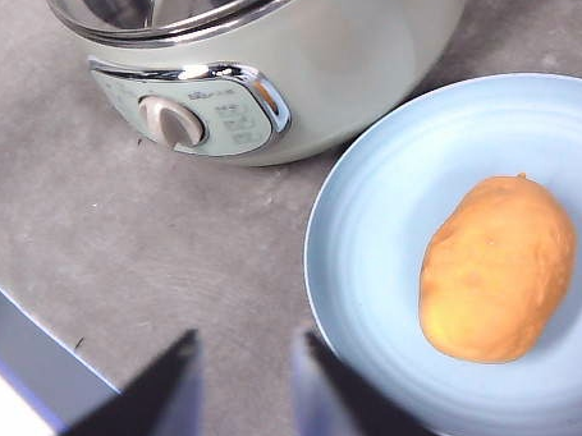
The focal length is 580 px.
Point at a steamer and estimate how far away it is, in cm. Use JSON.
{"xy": [342, 41], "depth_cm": 28.8}
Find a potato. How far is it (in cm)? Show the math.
Pixel: (498, 269)
Endpoints: (442, 353), (547, 191)
Apparent size = sqrt((547 - 442)^2 + (353 - 191)^2) = 193 px
Real size ≈ 8.9 cm
Distance from the camera = focal length * real size / apparent size = 580 * 8.9 / 193 = 26.7 cm
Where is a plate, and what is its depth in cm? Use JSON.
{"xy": [369, 234], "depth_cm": 33.5}
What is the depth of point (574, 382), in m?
0.267
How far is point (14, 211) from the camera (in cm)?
46.5
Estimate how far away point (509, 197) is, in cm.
26.3
